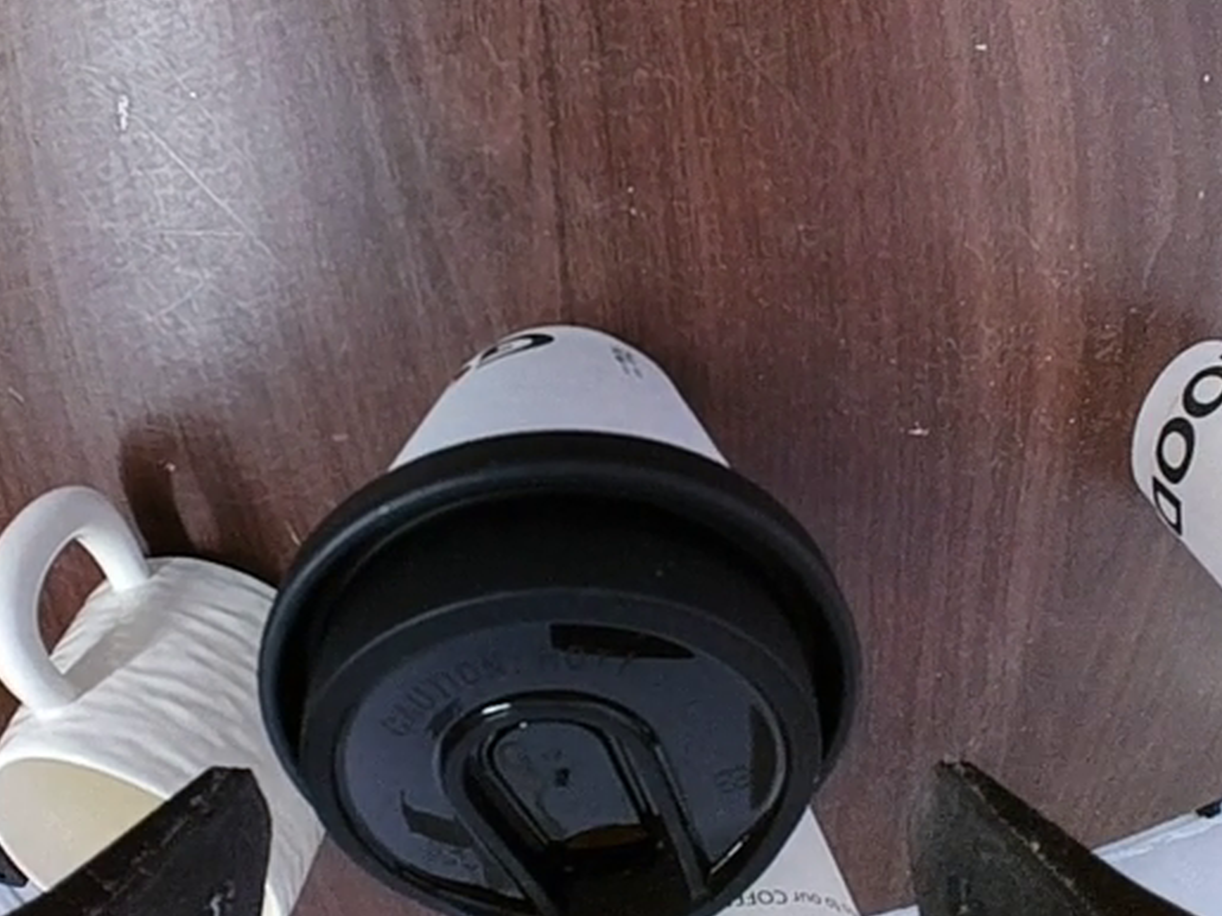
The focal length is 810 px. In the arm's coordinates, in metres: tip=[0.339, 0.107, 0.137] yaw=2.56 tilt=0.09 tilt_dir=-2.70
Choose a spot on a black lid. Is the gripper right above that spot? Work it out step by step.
Black lid: at (556, 670)
Where the gripper would land: (586, 782)
Offset right in the picture ≈ -0.003 m
Offset up in the picture ≈ 0.022 m
Picture right, in the arm's axes = (cos(yaw), sin(yaw)) = (cos(2.56), sin(2.56)) = (-0.836, 0.549)
Picture up, in the arm's axes = (-sin(yaw), cos(yaw)) = (-0.549, -0.836)
Move = offset right × picture right + offset up × picture up = -0.003 × (-0.836, 0.549) + 0.022 × (-0.549, -0.836) = (-0.010, -0.020) m
New position = tip + move = (0.339, 0.107) + (-0.010, -0.020) = (0.329, 0.087) m
Distance to move = √((-0.010)² + (-0.020)²) = 0.022 m
Lined up (within 0.02 m)? 0.022 ≥ 0.02, so no
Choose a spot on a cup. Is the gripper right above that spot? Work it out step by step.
Cup: at (141, 701)
Where the gripper would land: (586, 782)
Offset right in the picture ≈ -0.106 m
Offset up in the picture ≈ -0.040 m, after correcting for the viewing angle (in raw pixels, the point is above the landing spot)
Picture right, in the arm's axes = (cos(yaw), sin(yaw)) = (cos(2.56), sin(2.56)) = (-0.836, 0.549)
Picture up, in the arm's axes = (-sin(yaw), cos(yaw)) = (-0.549, -0.836)
Move = offset right × picture right + offset up × picture up = -0.106 × (-0.836, 0.549) + (-0.040) × (-0.549, -0.836) = (0.111, -0.025) m
New position = tip + move = (0.339, 0.107) + (0.111, -0.025) = (0.450, 0.082) m
Distance to move = √(0.111² + (-0.025)²) = 0.114 m
Lined up (within 0.02 m)? 0.114 ≥ 0.02, so no
